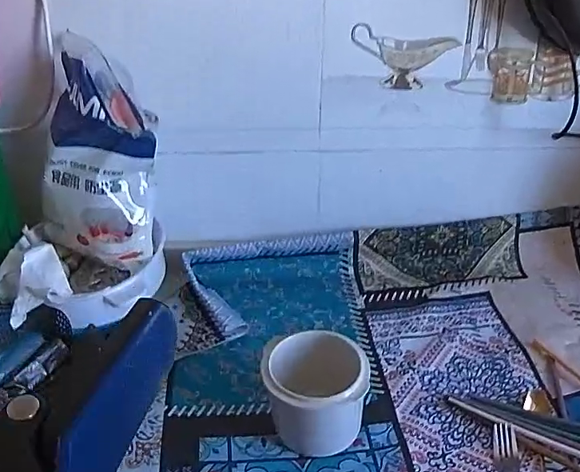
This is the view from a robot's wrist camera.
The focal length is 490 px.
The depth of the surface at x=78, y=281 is 54.0cm.
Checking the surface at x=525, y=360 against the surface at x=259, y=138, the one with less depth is the surface at x=525, y=360.
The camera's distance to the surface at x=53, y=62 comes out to 51.7cm.
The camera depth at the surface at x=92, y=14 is 50.0cm.
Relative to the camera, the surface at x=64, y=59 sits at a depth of 46.9cm.
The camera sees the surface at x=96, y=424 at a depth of 8.7cm.
